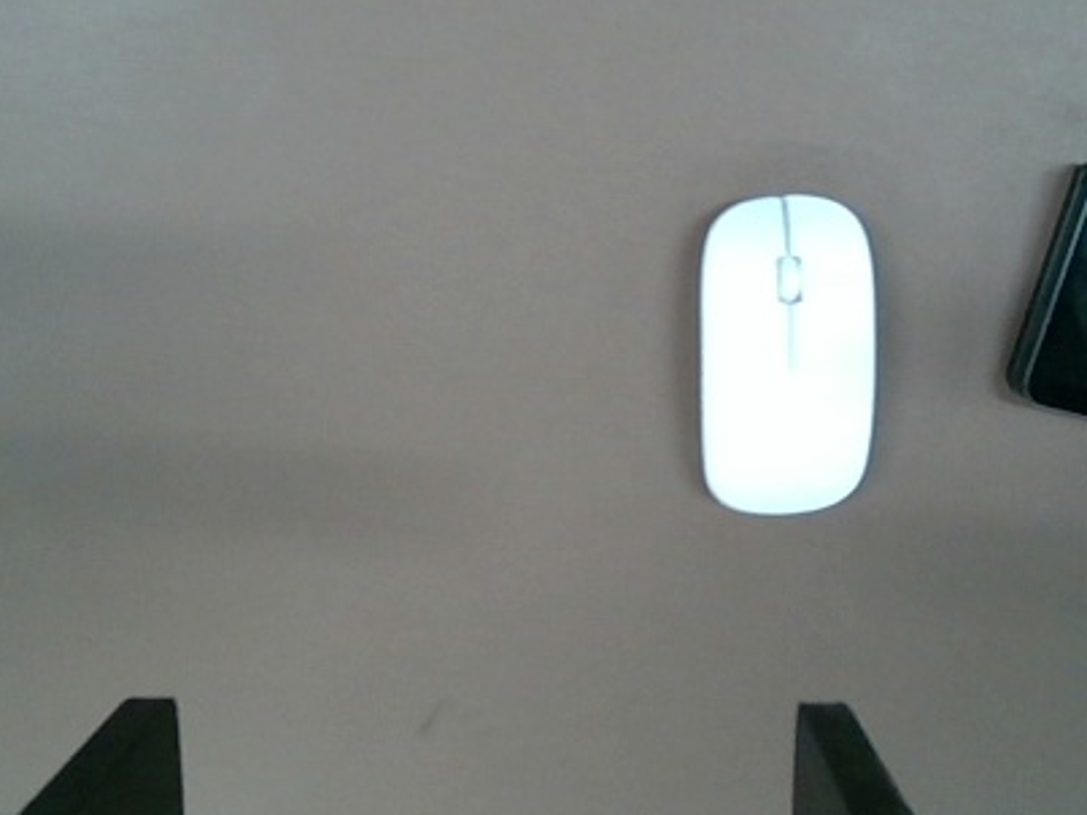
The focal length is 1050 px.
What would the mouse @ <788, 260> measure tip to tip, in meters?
approximately 0.110m
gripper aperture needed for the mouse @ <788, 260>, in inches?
approximately 2.2in
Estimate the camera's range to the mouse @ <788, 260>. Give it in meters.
approximately 0.342m
